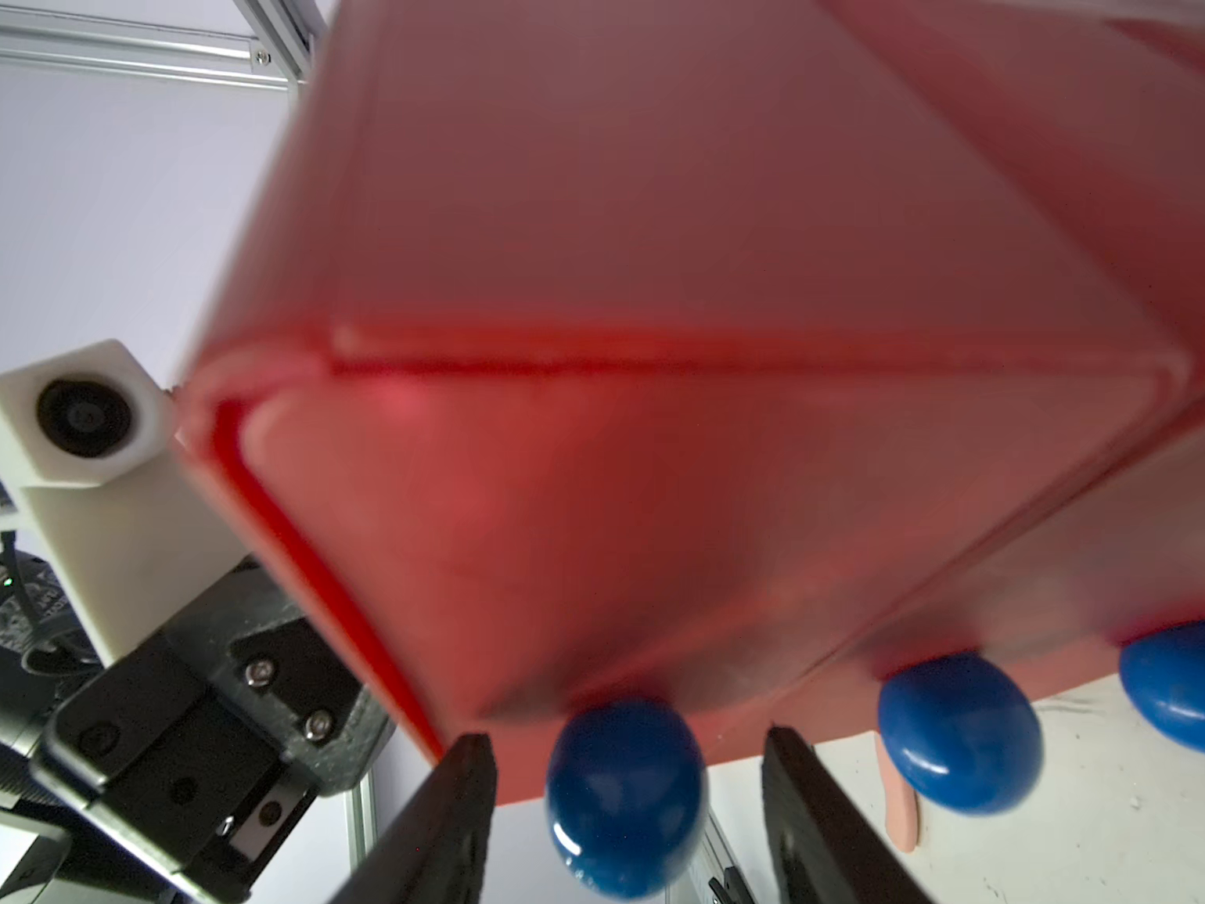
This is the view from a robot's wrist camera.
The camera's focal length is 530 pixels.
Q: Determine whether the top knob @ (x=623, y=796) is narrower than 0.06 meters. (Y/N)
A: Y
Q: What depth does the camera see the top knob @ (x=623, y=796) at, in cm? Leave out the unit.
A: 8.8
